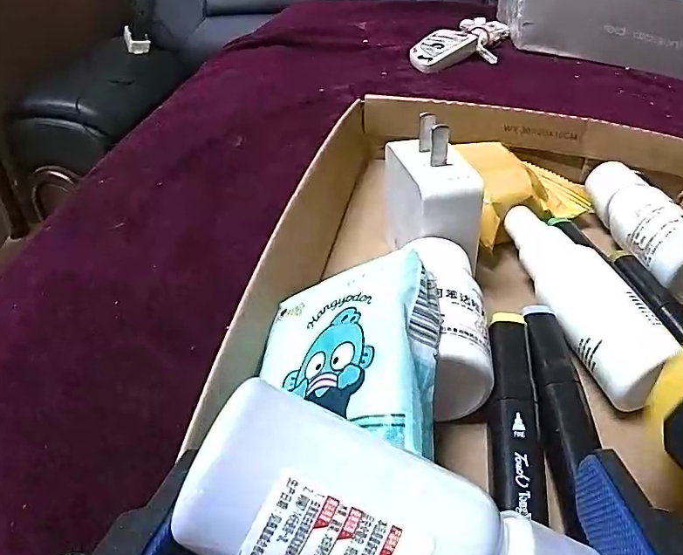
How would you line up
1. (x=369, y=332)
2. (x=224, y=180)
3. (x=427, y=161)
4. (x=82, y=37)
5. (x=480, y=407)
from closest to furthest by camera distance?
(x=369, y=332)
(x=480, y=407)
(x=427, y=161)
(x=224, y=180)
(x=82, y=37)

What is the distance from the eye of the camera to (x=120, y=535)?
77 millimetres

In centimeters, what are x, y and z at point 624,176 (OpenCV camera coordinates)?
(13.2, -5.0, 22.6)

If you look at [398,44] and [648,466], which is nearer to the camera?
[648,466]

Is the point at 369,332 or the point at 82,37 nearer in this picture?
the point at 369,332

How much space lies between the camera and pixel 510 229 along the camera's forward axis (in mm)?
212

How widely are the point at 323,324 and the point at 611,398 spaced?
0.09 meters

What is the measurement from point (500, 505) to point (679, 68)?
1.792ft

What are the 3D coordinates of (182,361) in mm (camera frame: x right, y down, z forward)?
(-56, 28, 179)

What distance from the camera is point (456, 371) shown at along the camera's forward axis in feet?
0.46

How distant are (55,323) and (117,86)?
3.753 feet

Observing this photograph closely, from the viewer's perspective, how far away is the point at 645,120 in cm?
37.2

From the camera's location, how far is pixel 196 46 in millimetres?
1380

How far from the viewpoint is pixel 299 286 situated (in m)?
0.19

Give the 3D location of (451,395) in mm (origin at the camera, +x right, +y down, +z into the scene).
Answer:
(30, 33, 144)

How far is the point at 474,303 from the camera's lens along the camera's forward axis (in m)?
0.16

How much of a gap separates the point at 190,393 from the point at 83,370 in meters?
0.04

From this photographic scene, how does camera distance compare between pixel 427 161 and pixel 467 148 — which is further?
pixel 467 148

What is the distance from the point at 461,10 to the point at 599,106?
0.30 metres

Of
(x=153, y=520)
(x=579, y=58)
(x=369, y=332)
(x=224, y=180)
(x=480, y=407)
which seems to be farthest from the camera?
(x=579, y=58)

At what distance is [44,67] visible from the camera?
1.17 metres

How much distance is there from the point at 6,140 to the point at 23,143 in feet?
0.16

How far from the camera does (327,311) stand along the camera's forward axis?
0.474 feet
